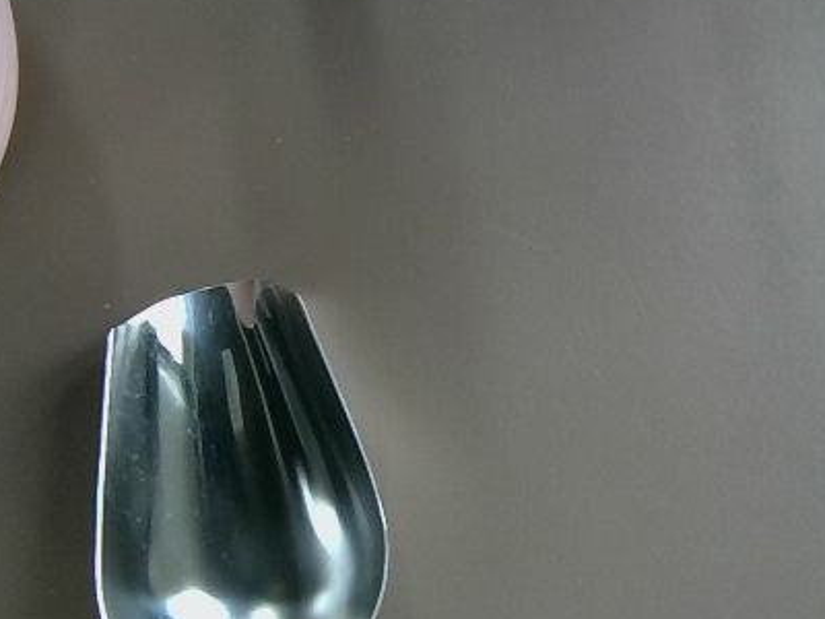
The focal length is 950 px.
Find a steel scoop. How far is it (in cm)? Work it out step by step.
Position in the image: (236, 516)
Edge pixels: (95, 555), (388, 555)
Apparent size = 388 - 95 = 293 px
Real size ≈ 9.9 cm
Depth = focal length × real size / apparent size = 950 × 9.9 / 293 = 32.1 cm
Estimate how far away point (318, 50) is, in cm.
36.1
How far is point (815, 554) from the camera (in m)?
0.353
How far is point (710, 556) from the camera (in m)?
0.353
